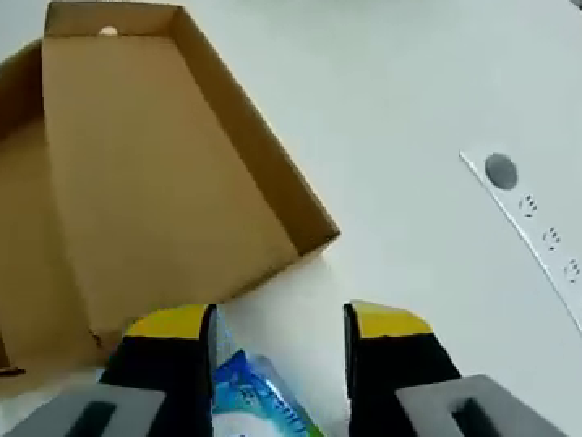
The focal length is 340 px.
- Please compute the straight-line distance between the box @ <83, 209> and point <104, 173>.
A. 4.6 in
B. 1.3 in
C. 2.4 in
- B
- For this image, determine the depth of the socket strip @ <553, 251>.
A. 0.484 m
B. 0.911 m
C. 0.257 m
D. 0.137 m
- C
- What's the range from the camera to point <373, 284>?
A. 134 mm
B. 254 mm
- B
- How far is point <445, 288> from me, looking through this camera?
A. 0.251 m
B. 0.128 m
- A
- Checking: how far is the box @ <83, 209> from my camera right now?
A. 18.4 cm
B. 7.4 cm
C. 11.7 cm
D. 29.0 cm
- A
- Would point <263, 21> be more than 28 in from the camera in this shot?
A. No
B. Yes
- A
